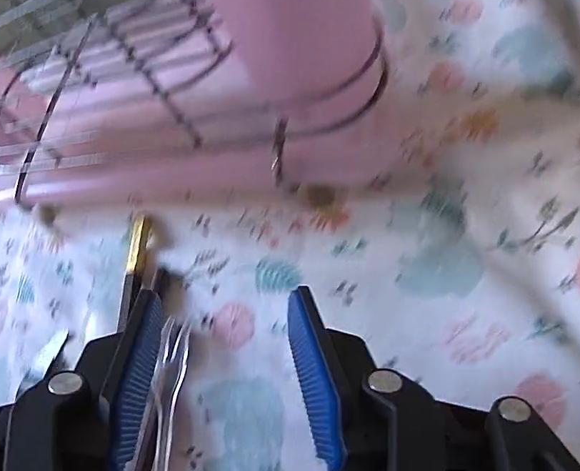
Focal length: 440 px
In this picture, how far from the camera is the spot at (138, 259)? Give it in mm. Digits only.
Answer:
216
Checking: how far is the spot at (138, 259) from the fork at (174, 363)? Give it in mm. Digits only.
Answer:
59
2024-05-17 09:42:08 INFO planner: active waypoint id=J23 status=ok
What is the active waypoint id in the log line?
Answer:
The id is J23.
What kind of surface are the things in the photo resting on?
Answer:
They are resting on a white cloth with a colourful printed pattern.
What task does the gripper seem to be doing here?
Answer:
It seems to be reaching towards some utensils, perhaps to pick them up and put them in the rack.
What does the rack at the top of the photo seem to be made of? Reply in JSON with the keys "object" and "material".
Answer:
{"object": "rack", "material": "metal wire"}
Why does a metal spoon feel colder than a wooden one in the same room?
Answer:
Metal conducts heat away from your hand faster than wood does.
